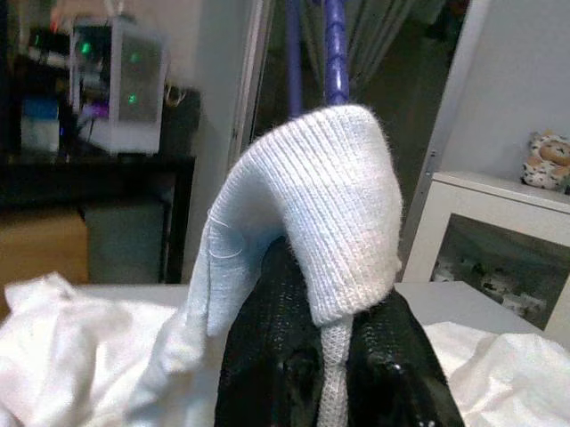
front-most of point (461,269), point (290,127)	Point (290,127).
far object point (248,153) vs point (448,242)	Point (448,242).
3D distance between point (290,127) and point (503,281)	39.6 inches.
point (470,234) camera distance	33.3 inches.
viewer distance to point (503,281)	34.9 inches.
